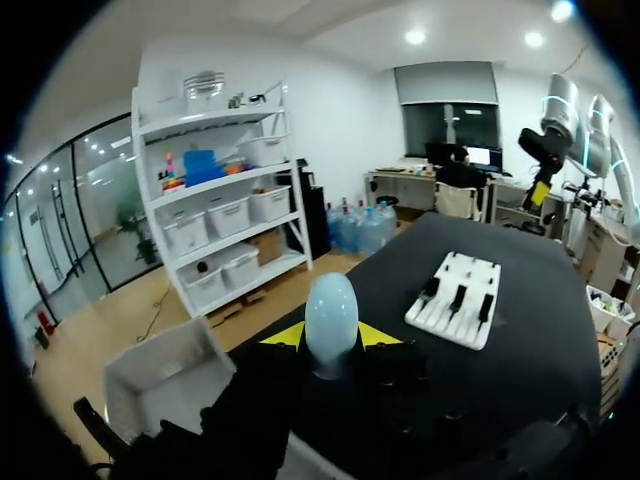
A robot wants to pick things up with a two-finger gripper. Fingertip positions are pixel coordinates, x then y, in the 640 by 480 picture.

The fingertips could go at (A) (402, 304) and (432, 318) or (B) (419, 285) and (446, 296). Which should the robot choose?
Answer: B

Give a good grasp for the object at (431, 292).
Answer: [[417, 294], [439, 301]]

